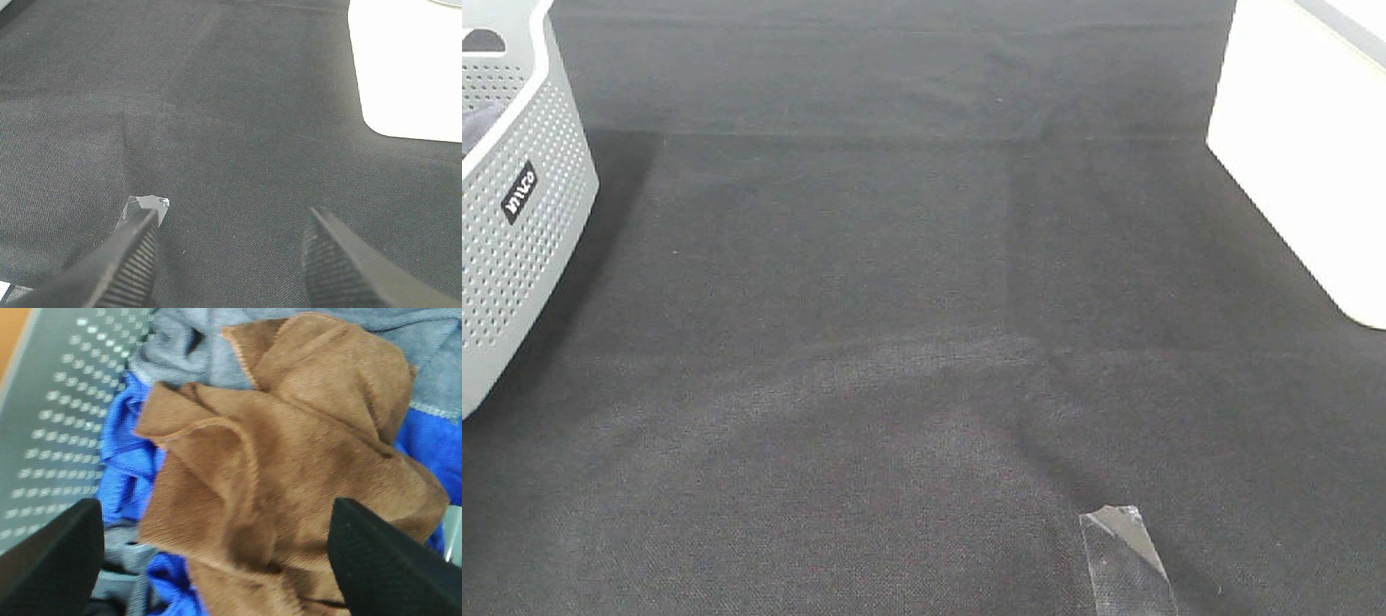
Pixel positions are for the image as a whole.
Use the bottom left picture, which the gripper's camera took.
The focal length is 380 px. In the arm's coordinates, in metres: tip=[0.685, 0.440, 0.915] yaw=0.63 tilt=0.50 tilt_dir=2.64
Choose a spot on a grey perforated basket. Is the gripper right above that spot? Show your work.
Grey perforated basket: pixel (59, 412)
Spot straight below the gripper: (238, 507)
Gap right in the picture ≈ -0.098 m
Gap up in the picture ≈ 0.045 m
Picture right, in the arm's axes = (cos(yaw), sin(yaw)) = (cos(0.63), sin(0.63)) = (0.808, 0.589)
Picture up, in the arm's axes = (-sin(yaw), cos(yaw)) = (-0.589, 0.808)
Move = gap right * picture right + gap up * picture up = -0.098 * (0.808, 0.589) + 0.045 * (-0.589, 0.808) = (-0.106, -0.021) m
Goal = tip + move = (0.685, 0.440) + (-0.106, -0.021) = (0.579, 0.419) m
Distance to move = sqrt((-0.106)^2 + (-0.021)^2) = 0.108 m
Lined up (within 0.02 m)? 0.108 >= 0.02, so no
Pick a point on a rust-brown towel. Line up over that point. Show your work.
Rust-brown towel: pixel (294, 451)
Spot straight below the gripper: (238, 507)
Gap right in the picture ≈ 0.024 m
Gap up in the picture ≈ 0.027 m
Picture right, in the arm's axes = (cos(yaw), sin(yaw)) = (cos(0.63), sin(0.63)) = (0.808, 0.589)
Picture up, in the arm's axes = (-sin(yaw), cos(yaw)) = (-0.589, 0.808)
Move = gap right * picture right + gap up * picture up = 0.024 * (0.808, 0.589) + 0.027 * (-0.589, 0.808) = (0.003, 0.036) m
Goal = tip + move = (0.685, 0.440) + (0.003, 0.036) = (0.688, 0.476) m
Distance to move = sqrt(0.003^2 + 0.036^2) = 0.036 m
Lined up before the move (within 0.02 m)? 0.036 >= 0.02, so no
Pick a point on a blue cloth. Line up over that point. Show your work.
Blue cloth: pixel (122, 459)
Spot straight below the gripper: (238, 507)
Gap right in the picture ≈ -0.090 m
Gap up in the picture ≈ 0.021 m
Picture right, in the arm's axes = (cos(yaw), sin(yaw)) = (cos(0.63), sin(0.63)) = (0.808, 0.589)
Picture up, in the arm's axes = (-sin(yaw), cos(yaw)) = (-0.589, 0.808)
Move = gap right * picture right + gap up * picture up = -0.090 * (0.808, 0.589) + 0.021 * (-0.589, 0.808) = (-0.085, -0.036) m
Goal = tip + move = (0.685, 0.440) + (-0.085, -0.036) = (0.600, 0.404) m
Distance to move = sqrt((-0.085)^2 + (-0.036)^2) = 0.092 m
Lined up before the move (within 0.02 m)? 0.092 >= 0.02, so no
